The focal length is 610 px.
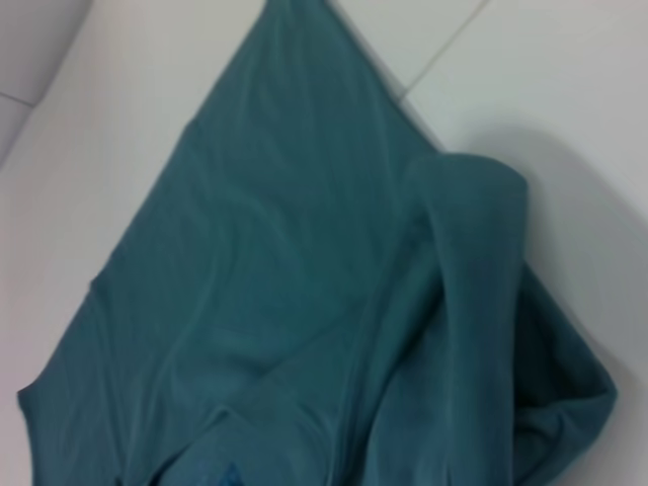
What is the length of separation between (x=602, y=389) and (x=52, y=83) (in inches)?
35.10

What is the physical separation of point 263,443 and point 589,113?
9.65 inches

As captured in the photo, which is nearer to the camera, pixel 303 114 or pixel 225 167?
pixel 303 114

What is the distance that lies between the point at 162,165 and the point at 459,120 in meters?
0.328

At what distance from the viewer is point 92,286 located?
1.996 ft

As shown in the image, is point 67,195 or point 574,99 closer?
point 574,99

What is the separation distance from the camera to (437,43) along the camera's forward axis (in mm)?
332

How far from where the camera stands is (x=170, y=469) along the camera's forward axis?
16.77 inches

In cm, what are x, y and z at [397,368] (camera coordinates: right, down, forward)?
(3.1, 5.6, 28.3)

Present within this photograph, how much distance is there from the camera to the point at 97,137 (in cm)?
70.3

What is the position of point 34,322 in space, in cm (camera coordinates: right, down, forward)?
(-33.9, 8.9, 71.3)

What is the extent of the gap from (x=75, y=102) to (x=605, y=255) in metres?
0.729

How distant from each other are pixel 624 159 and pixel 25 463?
63.7 centimetres

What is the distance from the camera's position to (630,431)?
0.215 m

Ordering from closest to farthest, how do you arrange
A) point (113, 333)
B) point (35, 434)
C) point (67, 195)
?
point (113, 333) < point (35, 434) < point (67, 195)

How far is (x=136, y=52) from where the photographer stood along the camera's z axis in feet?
2.208

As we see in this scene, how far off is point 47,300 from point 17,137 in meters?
0.380

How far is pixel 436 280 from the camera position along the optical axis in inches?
10.91

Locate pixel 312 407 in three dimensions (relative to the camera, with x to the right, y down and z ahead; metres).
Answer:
(-0.010, 0.088, 0.335)

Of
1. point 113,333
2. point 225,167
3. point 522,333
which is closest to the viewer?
point 522,333

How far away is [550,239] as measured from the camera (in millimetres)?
255

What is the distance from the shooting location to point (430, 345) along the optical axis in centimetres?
27.5

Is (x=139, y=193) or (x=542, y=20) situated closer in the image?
(x=542, y=20)
